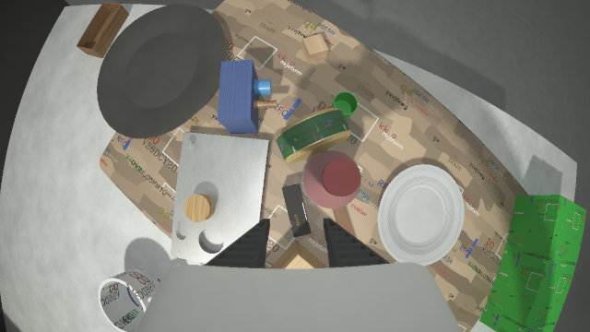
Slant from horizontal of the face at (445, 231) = 25 deg
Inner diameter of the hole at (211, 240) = 3.5cm
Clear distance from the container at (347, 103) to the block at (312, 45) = 6.6cm
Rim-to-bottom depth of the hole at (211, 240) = 1.6cm
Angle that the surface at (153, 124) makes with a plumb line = 72 deg
